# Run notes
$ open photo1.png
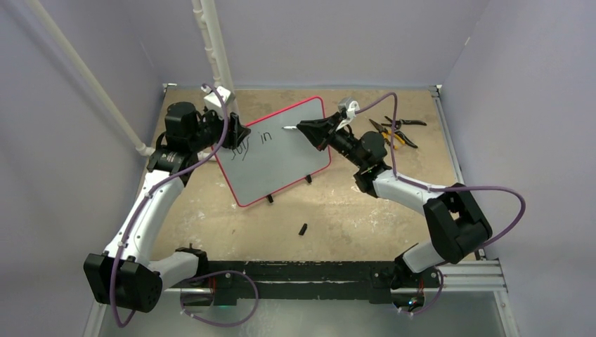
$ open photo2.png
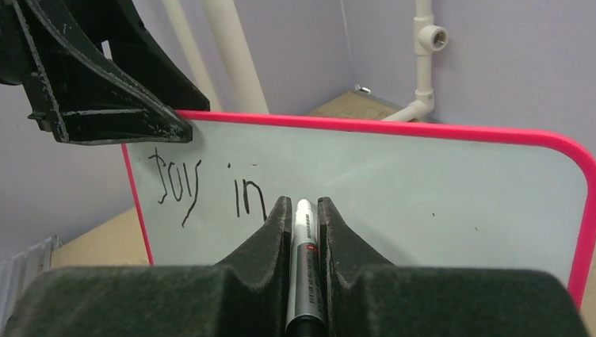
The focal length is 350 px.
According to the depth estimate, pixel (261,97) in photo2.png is 0.314 metres from the camera.
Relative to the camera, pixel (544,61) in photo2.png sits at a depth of 0.454 metres.
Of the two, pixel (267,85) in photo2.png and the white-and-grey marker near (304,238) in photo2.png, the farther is pixel (267,85) in photo2.png.
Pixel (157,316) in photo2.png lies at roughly 0.034 metres from the camera.
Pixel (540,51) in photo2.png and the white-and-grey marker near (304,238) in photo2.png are 0.504 metres apart.
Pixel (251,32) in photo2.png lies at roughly 0.695 metres from the camera.
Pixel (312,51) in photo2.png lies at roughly 0.783 metres from the camera.
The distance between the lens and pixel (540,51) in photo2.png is 0.453 metres.
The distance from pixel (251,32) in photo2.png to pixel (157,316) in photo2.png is 0.725 metres.
